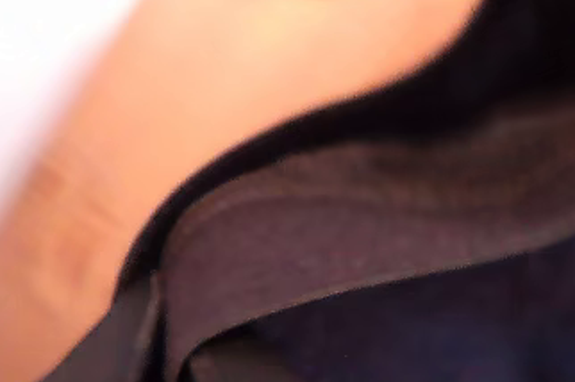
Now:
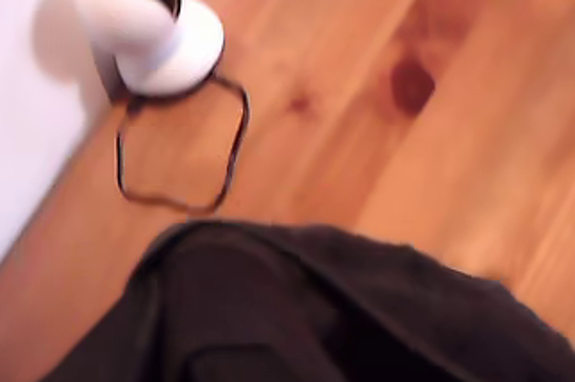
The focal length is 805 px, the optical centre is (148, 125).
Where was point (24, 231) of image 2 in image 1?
[121, 24]
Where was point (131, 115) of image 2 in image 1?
out of view
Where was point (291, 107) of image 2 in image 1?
out of view
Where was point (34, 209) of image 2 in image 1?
out of view
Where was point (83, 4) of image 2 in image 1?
out of view
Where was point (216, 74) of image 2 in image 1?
out of view
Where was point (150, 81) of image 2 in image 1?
out of view
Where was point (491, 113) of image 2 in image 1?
out of view
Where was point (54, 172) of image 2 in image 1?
out of view
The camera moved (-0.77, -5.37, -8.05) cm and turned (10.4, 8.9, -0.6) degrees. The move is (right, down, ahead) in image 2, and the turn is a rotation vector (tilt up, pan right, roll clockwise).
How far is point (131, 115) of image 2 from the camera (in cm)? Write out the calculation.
Same point in image 1: out of view, so can't triangulate
Depth by eye ≈ 63.5 cm
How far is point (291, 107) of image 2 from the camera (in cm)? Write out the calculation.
Same point in image 1: out of view, so can't triangulate
Depth by eye ≈ 55.5 cm
